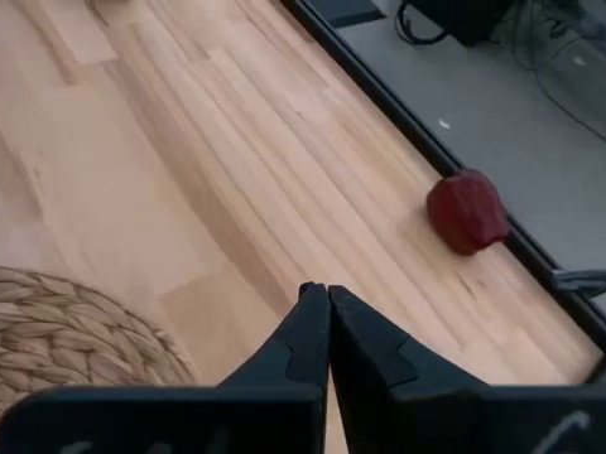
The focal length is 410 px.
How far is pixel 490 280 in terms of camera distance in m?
0.424

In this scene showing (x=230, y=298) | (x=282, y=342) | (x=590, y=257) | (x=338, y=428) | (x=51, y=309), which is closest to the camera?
(x=282, y=342)

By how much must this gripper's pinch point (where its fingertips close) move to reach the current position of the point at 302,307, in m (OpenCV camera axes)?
(-0.008, -0.002, -0.020)

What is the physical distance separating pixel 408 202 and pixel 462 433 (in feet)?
1.388

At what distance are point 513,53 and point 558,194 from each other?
43.22 inches

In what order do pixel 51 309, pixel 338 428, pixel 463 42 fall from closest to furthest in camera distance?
pixel 51 309
pixel 338 428
pixel 463 42

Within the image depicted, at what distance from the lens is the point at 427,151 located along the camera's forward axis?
490 mm

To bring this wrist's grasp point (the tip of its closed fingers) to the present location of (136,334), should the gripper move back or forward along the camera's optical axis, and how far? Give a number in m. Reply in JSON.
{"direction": "forward", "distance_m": 0.181}

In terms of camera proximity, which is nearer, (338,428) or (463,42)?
(338,428)

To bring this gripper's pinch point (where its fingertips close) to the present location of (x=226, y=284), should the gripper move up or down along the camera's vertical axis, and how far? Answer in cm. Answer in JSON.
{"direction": "down", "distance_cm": 2.9}

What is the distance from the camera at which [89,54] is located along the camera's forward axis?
432mm

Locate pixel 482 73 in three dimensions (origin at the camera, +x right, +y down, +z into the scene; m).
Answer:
(1.014, -0.864, 2.330)

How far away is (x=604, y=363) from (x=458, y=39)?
245.2 centimetres

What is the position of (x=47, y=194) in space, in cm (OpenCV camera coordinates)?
(-21.5, -2.7, 33.7)

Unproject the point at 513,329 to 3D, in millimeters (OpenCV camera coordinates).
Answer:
(204, 100, 400)

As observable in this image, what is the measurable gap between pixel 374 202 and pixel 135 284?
0.813 feet

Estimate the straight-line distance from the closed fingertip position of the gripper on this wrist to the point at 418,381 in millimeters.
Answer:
51

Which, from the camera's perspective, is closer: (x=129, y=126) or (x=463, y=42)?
(x=129, y=126)

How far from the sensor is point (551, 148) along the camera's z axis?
84.27 inches

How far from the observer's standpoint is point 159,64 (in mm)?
452

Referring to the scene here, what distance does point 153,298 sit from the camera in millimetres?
319

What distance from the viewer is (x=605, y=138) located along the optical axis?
7.664 feet

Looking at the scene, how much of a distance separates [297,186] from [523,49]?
2.802 metres

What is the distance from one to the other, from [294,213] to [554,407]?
1.200ft

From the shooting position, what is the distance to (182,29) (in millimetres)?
494

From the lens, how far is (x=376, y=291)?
1.246ft
